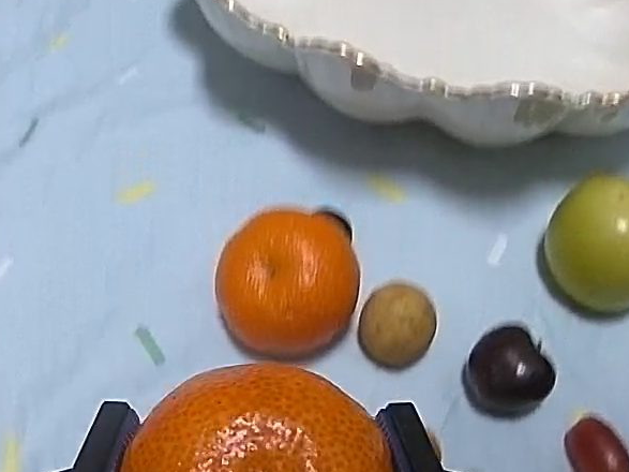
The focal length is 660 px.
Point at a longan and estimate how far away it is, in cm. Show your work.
Pixel: (399, 325)
Edges: (376, 365), (416, 285)
Apparent size = √((416 - 376)² + (365 - 285)²) = 89 px
True size ≈ 2.9 cm
Distance = focal length · true size / apparent size = 660 · 2.9 / 89 = 21.5 cm
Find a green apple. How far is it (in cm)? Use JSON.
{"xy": [604, 242], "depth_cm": 20.4}
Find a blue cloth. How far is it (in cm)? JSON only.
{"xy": [8, 189], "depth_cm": 26.2}
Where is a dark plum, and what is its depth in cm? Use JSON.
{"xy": [508, 368], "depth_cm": 19.7}
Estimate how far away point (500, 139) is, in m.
0.233
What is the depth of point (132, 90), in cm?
29.3
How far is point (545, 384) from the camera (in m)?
0.195
